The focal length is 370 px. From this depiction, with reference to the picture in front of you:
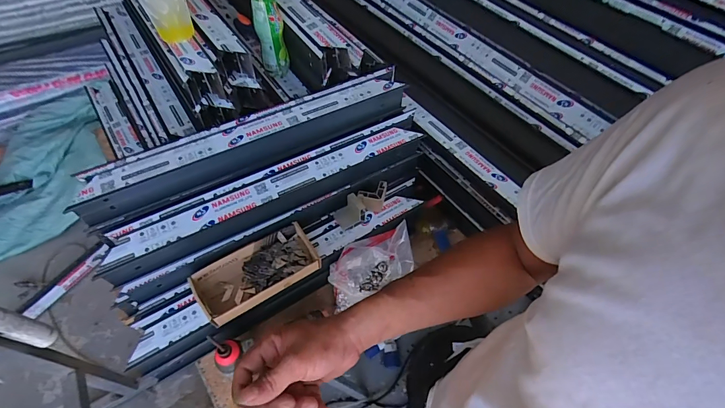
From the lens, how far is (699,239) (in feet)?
0.620

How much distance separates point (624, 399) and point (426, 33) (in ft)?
2.752

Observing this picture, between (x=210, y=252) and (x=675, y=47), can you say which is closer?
(x=210, y=252)

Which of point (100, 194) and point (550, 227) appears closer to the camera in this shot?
point (550, 227)

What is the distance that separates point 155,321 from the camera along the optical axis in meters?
0.594

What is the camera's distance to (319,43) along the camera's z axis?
672 mm

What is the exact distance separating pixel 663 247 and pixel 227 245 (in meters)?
0.578

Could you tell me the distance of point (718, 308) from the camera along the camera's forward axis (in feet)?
0.563

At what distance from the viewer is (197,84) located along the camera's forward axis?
618 mm

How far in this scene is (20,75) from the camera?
5.074 feet

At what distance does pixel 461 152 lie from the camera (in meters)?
0.721

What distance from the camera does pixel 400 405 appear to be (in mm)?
1202

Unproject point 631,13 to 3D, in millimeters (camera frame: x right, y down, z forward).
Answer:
(524, -371, 720)

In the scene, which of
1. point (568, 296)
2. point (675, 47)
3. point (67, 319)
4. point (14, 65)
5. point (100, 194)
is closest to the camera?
point (568, 296)

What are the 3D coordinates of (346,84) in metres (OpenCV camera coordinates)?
(-0.029, -0.220, 0.682)

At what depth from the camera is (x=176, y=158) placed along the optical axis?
57.6cm

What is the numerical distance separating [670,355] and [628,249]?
0.198 ft

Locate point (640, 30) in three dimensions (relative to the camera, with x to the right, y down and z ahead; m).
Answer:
(0.536, -0.335, 0.711)

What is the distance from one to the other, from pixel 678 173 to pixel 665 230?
0.035 m

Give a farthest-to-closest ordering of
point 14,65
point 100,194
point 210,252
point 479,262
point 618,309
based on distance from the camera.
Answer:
point 14,65 → point 210,252 → point 100,194 → point 479,262 → point 618,309

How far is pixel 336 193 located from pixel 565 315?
1.596 feet

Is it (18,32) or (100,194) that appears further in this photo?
(18,32)

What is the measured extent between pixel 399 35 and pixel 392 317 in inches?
29.74
